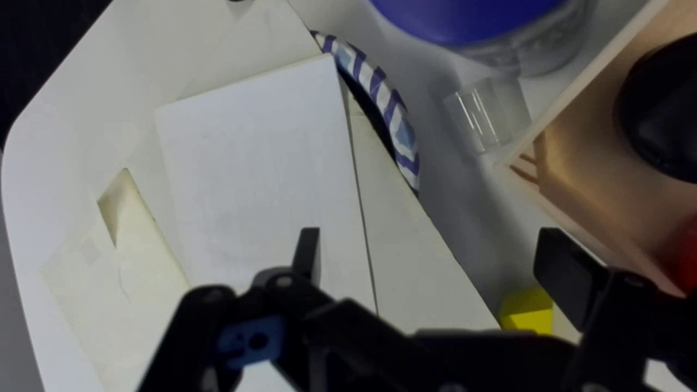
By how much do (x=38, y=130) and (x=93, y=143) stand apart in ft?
0.296

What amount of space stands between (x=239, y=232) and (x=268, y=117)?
0.241 ft

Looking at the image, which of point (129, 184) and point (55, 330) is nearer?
point (129, 184)

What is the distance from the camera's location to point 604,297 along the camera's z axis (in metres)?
0.101

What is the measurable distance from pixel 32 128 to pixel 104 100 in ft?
0.412

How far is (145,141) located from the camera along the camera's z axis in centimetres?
27.4

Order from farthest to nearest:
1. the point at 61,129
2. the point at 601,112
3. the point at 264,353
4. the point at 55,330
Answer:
the point at 55,330 > the point at 61,129 > the point at 601,112 > the point at 264,353

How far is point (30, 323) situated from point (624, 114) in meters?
0.651

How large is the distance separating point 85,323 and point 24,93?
210.3cm

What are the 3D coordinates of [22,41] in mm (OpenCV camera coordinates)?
(-1509, -717, 1830)

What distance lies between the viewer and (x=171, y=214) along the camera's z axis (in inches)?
10.78

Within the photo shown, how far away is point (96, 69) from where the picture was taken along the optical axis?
1.119 feet

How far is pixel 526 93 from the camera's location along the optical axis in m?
0.187

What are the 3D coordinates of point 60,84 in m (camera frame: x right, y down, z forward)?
(-0.267, -0.104, 0.367)

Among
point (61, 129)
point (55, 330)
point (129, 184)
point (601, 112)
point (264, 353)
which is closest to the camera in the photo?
point (264, 353)

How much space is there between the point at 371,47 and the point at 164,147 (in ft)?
0.476

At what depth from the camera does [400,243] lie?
0.651 ft

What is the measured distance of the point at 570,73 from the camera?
0.587 feet

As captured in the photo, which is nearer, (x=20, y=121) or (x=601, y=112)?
(x=601, y=112)

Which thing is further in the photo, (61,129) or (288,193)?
(61,129)

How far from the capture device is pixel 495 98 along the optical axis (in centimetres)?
18.9

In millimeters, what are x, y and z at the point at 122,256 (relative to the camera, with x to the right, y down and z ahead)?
(-177, 45, 309)

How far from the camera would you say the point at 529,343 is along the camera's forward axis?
0.093 metres
